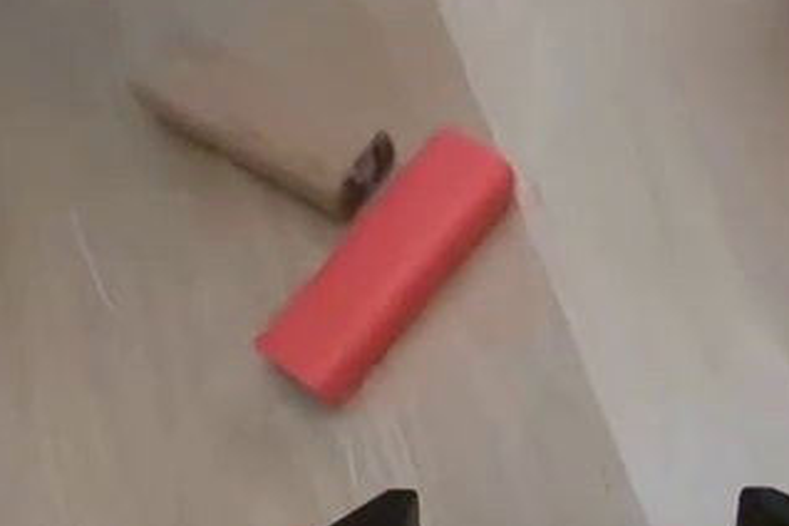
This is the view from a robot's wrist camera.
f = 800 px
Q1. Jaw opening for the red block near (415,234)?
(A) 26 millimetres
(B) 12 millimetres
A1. A

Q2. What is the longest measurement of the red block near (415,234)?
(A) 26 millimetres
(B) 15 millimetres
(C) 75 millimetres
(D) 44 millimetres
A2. C

